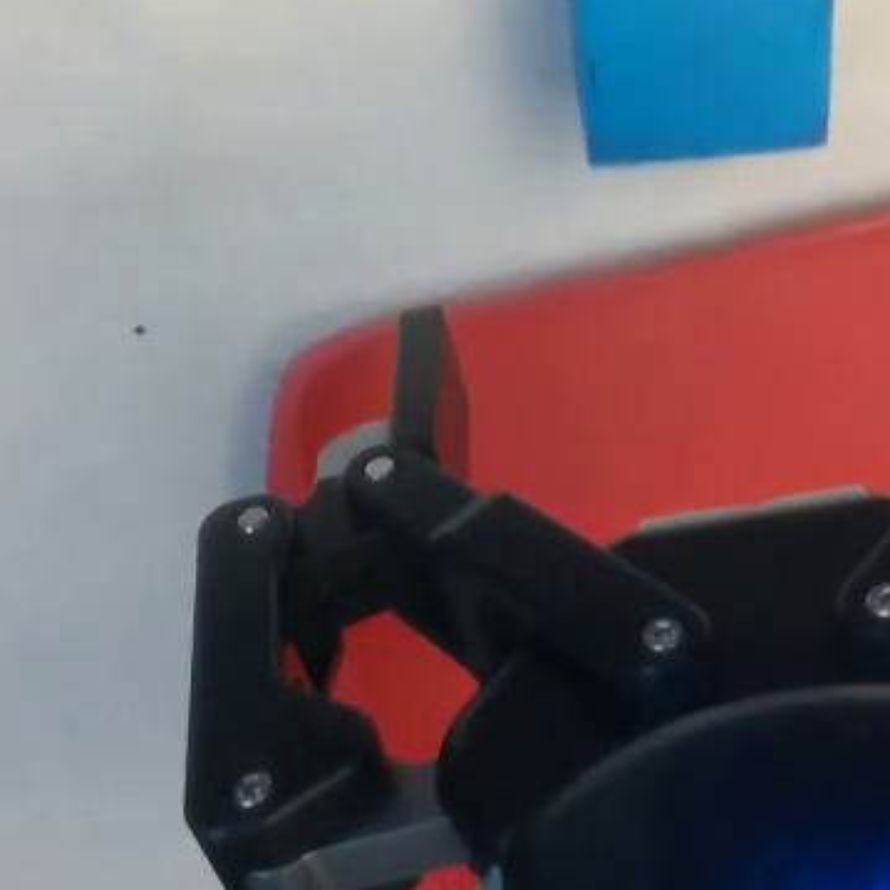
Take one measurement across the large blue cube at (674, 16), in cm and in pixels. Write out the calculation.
True size ≈ 4.9 cm
Edge pixels: (573, 16), (831, 16)
Apparent size = 831 − 573 = 258 px
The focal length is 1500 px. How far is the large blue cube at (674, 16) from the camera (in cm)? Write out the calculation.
Distance = focal length × true size ÷ apparent size = 1500 × 4.9 ÷ 258 = 28.5 cm
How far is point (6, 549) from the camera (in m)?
0.424
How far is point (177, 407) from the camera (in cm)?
40.0
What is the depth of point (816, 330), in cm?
38.8
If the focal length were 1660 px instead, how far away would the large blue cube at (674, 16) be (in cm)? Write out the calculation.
Distance = focal length × true size ÷ apparent size = 1660 × 4.9 ÷ 258 = 31.5 cm
